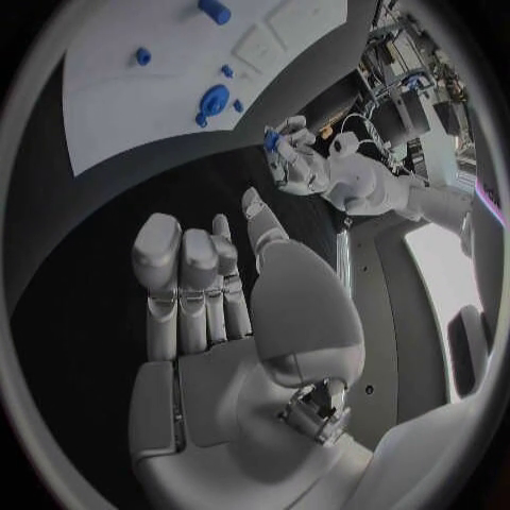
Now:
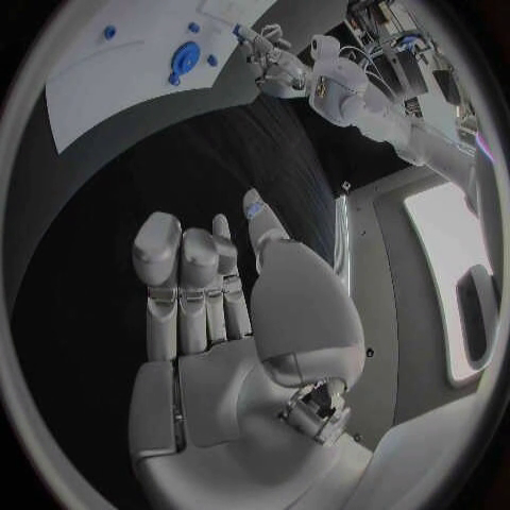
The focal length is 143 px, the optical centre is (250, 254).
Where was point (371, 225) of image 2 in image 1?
[372, 261]
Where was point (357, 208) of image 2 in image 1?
[358, 244]
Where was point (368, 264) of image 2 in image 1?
[368, 299]
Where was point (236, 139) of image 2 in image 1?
[246, 175]
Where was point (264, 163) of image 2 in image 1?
[271, 200]
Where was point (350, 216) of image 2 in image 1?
[351, 251]
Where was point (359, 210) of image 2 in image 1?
[360, 246]
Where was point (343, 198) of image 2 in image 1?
[345, 233]
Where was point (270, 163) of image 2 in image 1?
[277, 200]
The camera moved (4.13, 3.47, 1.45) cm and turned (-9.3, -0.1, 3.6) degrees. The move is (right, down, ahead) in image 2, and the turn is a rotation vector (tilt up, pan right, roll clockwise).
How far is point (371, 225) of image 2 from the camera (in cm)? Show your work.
Same point in image 1: (372, 261)
Lens distortion: too large to triangulate
Estimated depth ≈ 169.4 cm
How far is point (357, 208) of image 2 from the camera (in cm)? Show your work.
Same point in image 1: (358, 244)
Lens distortion: too large to triangulate
Estimated depth ≈ 211.2 cm
